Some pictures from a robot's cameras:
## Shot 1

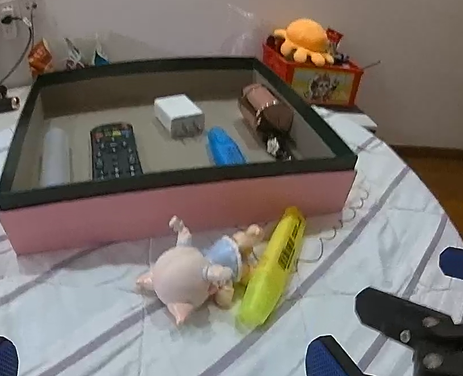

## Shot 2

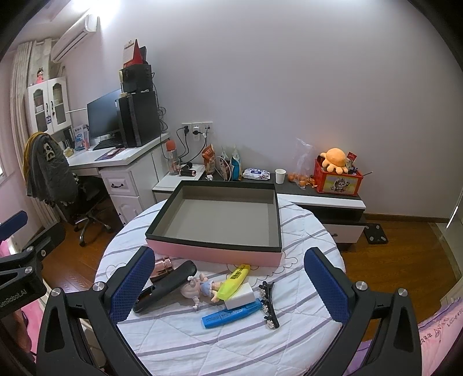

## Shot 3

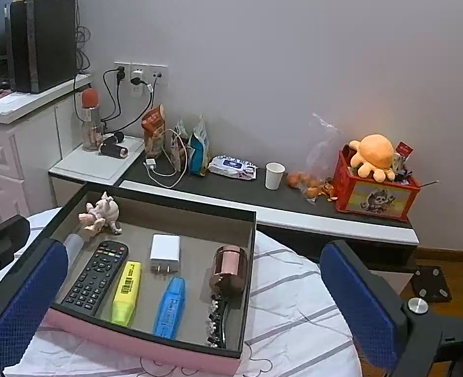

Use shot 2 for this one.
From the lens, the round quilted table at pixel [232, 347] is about 20 cm away.
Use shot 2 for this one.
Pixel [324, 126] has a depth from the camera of 104 cm.
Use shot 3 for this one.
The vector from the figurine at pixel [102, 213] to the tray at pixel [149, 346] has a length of 23 cm.
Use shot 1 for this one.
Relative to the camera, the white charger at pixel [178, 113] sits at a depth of 36 cm.
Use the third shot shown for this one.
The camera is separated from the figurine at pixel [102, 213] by 42 cm.
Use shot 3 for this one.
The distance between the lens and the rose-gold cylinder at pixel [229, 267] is 37 cm.
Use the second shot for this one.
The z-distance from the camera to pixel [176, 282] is 27 cm.
